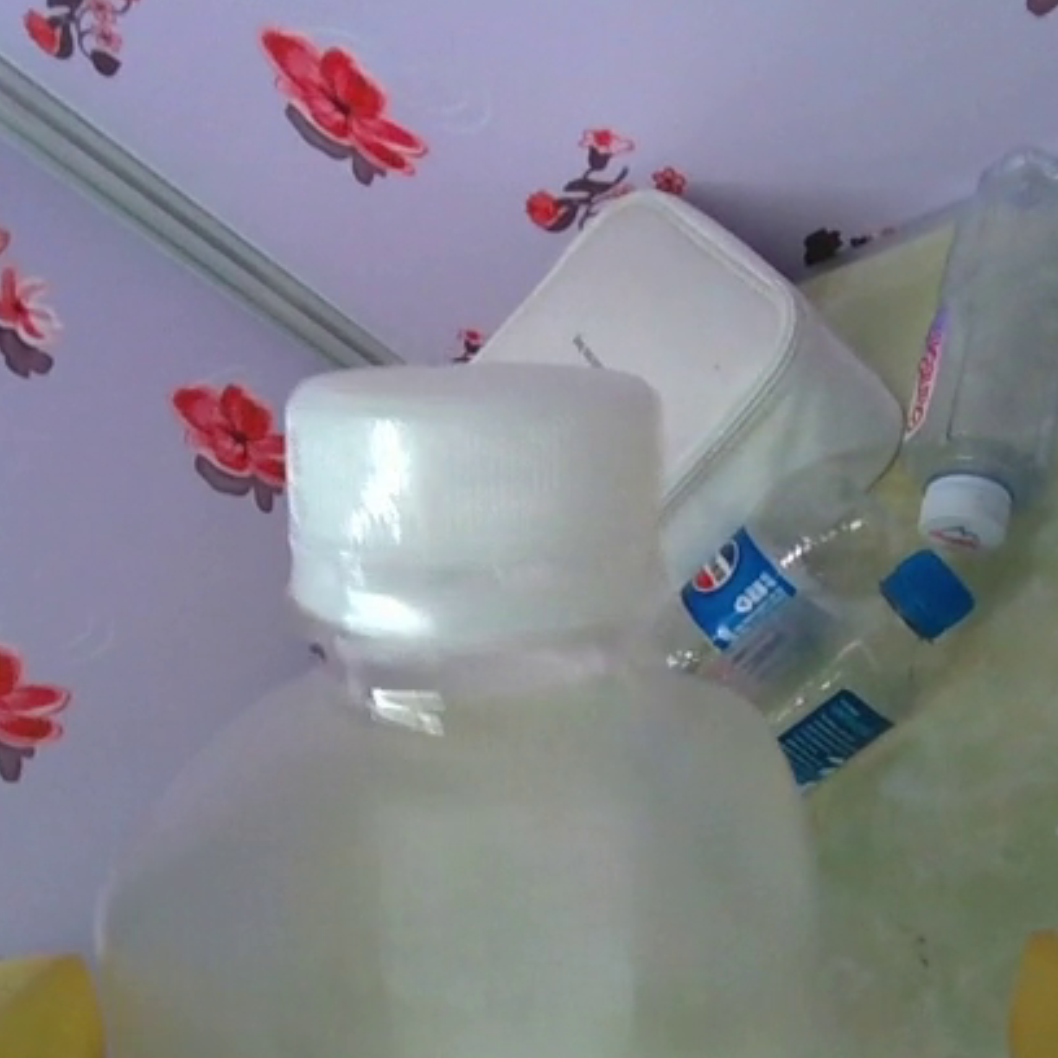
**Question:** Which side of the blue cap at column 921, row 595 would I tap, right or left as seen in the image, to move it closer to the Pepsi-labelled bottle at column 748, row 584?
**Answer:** right

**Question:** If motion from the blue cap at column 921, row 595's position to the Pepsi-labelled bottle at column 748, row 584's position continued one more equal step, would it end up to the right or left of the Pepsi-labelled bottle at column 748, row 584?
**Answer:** left

